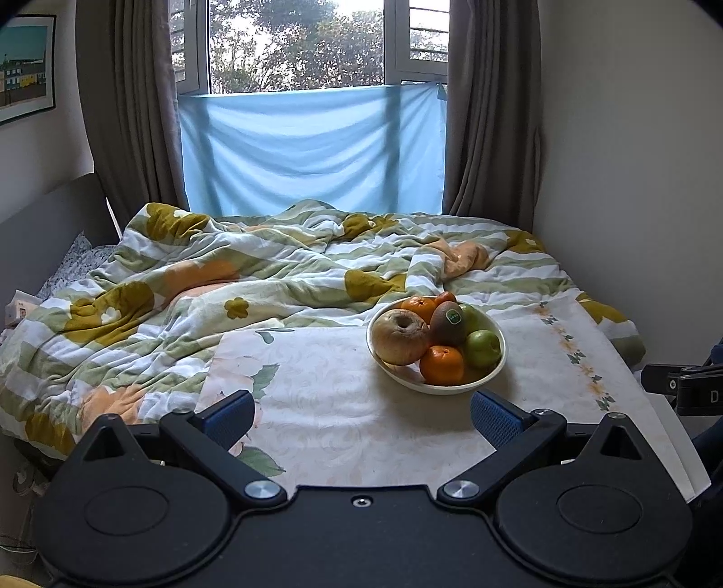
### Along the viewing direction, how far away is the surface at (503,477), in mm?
About 65 mm.

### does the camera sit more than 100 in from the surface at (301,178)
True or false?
False.

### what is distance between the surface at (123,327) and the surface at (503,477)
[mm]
About 1032 mm.

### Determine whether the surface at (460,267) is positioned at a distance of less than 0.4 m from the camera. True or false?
False.

